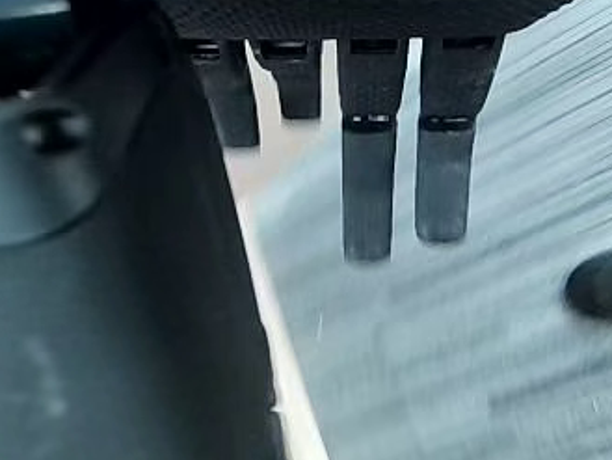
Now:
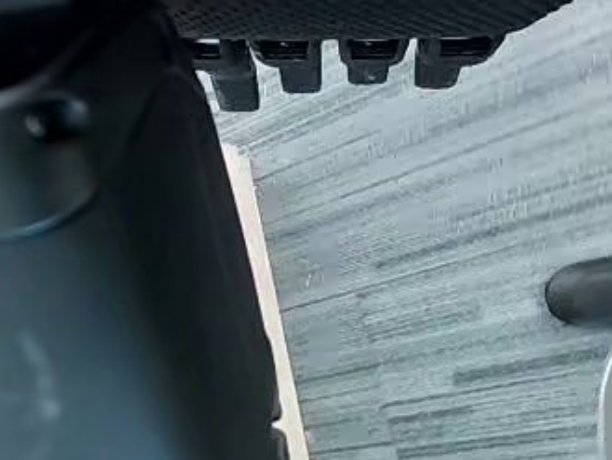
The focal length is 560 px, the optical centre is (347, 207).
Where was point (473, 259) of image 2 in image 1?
[491, 273]
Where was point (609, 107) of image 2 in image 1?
[606, 102]
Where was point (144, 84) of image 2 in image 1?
on the gripper
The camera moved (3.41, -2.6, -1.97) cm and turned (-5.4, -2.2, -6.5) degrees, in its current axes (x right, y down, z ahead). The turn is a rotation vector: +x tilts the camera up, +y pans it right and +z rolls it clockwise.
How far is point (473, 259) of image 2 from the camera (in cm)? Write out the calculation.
Same point in image 1: (491, 273)
Lens distortion: small
Corrected for the turn = (491, 273) rotated by (5.4, 2.2, 6.5) degrees = (507, 238)
Parallax in x = 507 − 473 = 34 px
Pixels from centre = 507 − 347 = 160 px
Depth = (focal length × move right − pixels from centre × move ahead) / parallax = (560 × 3.41 − 160 × (-1.97)) / 34 = (1909.6 − (-315.2)) / 34 = 2224.8 / 34 = 65.4 cm
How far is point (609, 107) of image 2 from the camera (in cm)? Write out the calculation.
Same point in image 1: (606, 102)
Lens distortion: small
Corrected for the turn = (606, 102) rotated by (5.4, 2.2, 6.5) degrees = (652, 77)
Parallax in x = 652 − 609 = 43 px
Pixels from centre = 652 − 347 = 305 px
Depth = (focal length × move right − pixels from centre × move ahead) / parallax = (560 × 3.41 − 305 × (-1.97)) / 43 = (1909.6 − (-600.85)) / 43 = 2510.45 / 43 = 58.4 cm
